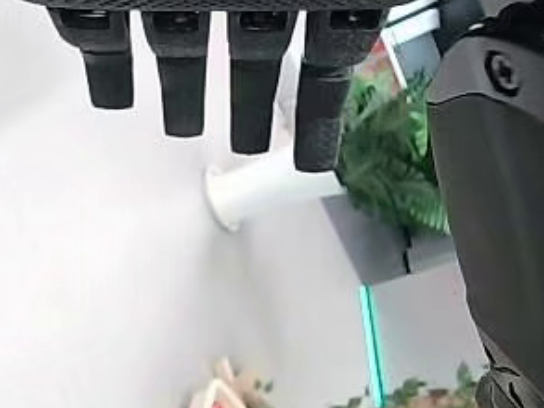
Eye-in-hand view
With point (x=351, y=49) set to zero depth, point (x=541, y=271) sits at -2.3 in.
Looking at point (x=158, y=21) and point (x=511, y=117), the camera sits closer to point (x=511, y=117).
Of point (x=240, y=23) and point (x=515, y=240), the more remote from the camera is point (x=240, y=23).
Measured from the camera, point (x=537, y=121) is 2.5 in away.
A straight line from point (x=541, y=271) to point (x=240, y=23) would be 3.1 in long.
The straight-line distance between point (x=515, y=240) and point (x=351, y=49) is 2.8 in.
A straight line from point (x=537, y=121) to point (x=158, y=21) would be 3.3 in long.
